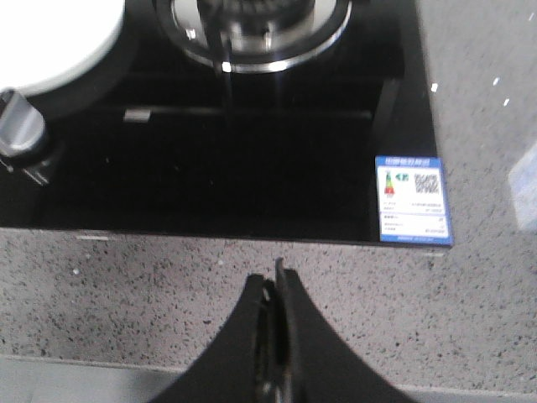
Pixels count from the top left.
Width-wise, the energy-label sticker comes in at 0.047 m.
